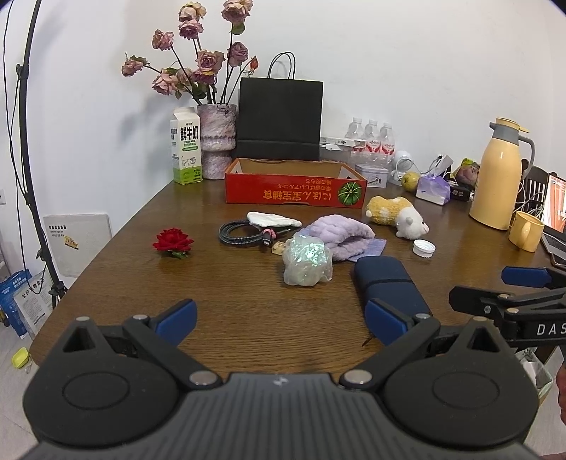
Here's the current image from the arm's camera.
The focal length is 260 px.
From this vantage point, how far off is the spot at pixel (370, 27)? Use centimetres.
71.5cm.
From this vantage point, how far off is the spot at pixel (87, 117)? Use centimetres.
75.8cm.
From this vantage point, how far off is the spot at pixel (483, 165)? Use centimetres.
57.6cm.
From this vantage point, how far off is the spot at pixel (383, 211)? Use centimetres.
51.1cm.
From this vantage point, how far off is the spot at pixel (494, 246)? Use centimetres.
46.9cm.
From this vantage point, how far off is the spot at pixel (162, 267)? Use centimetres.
35.3cm.
